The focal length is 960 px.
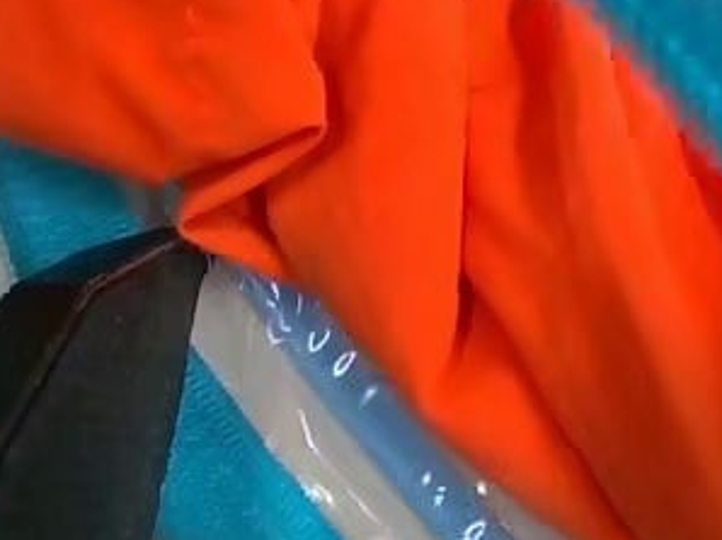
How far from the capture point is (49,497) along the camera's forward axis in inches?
2.75

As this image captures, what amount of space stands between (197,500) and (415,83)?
4.8 cm

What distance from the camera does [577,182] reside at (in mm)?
85

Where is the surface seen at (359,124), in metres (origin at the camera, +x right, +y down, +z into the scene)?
(0.000, -0.013, 0.084)

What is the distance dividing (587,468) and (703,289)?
0.81 inches

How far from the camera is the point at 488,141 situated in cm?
8.8

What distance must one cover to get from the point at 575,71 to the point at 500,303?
0.02 metres

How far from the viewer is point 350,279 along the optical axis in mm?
87

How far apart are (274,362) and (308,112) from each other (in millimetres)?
32

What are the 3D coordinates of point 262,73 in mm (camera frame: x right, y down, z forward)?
(-8, -16, 79)

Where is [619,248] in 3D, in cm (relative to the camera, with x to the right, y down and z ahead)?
(2.3, -0.2, 8.3)

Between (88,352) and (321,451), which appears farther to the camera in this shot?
(321,451)

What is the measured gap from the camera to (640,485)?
0.283 feet

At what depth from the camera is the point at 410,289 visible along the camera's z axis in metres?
0.09

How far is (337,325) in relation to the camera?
0.10 meters

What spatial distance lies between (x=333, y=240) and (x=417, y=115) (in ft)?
0.04

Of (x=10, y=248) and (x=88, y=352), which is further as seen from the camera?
(x=10, y=248)

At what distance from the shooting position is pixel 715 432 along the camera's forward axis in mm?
82

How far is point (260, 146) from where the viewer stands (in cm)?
8.1

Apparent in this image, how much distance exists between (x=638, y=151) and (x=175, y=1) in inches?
1.66
